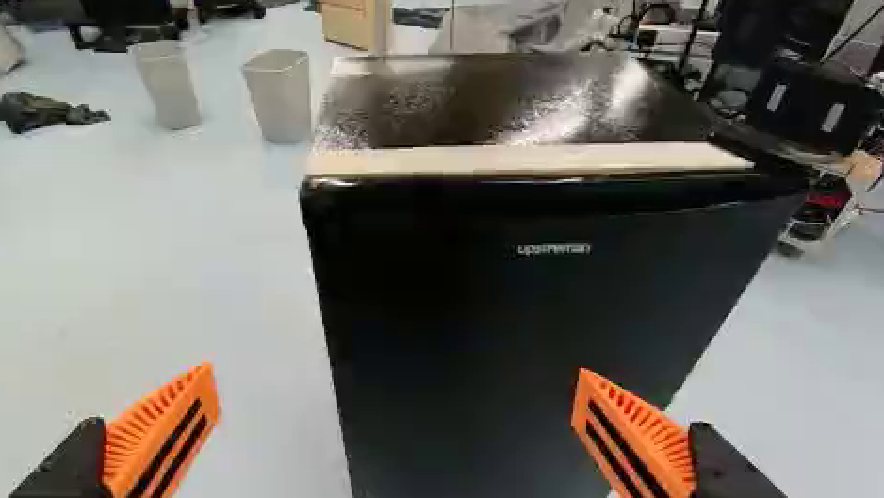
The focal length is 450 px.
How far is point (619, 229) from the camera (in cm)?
42.6
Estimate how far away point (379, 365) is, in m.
0.549
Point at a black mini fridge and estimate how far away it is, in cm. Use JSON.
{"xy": [523, 221], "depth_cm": 41.6}
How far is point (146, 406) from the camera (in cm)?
14.5
